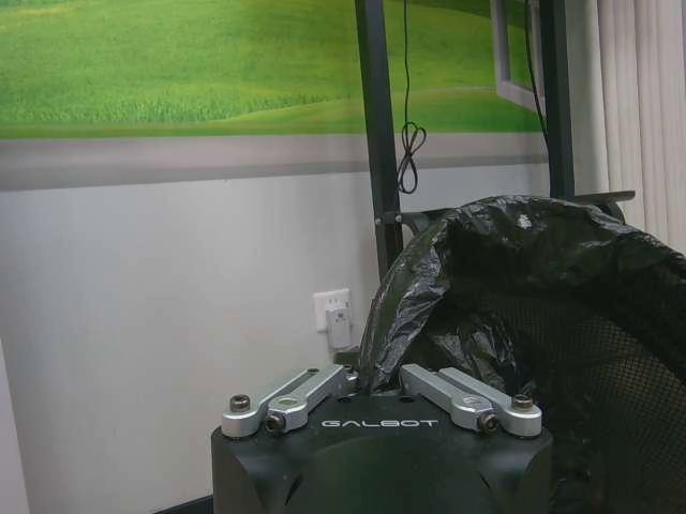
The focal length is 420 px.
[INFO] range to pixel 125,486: 78.6 centimetres
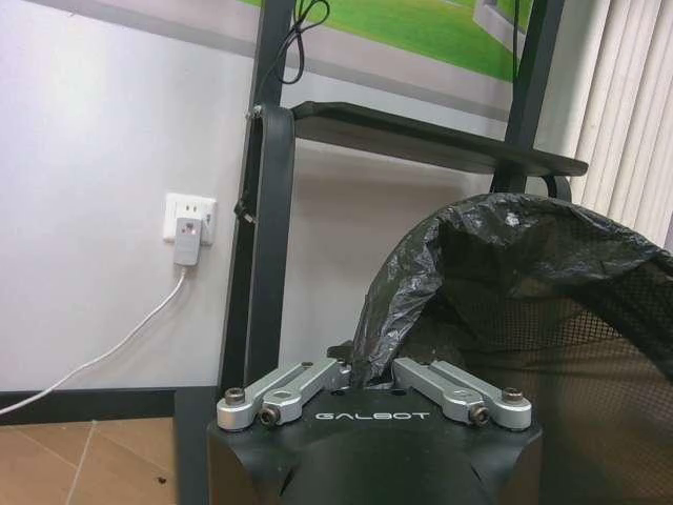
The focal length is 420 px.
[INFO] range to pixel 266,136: 52.3 centimetres
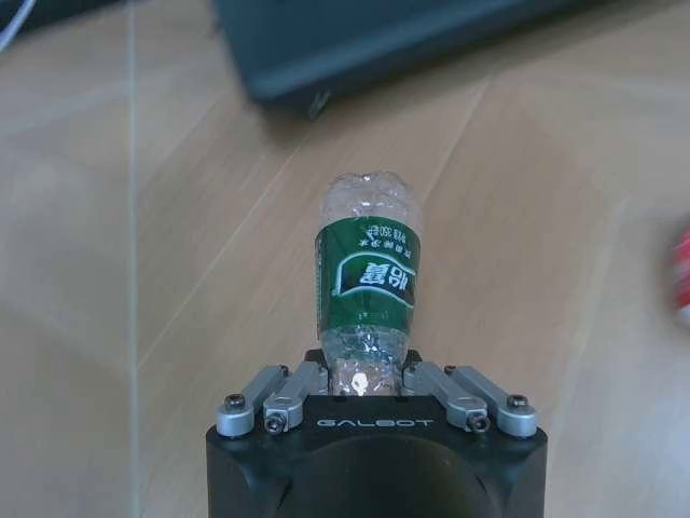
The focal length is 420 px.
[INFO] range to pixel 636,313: 29.2 centimetres
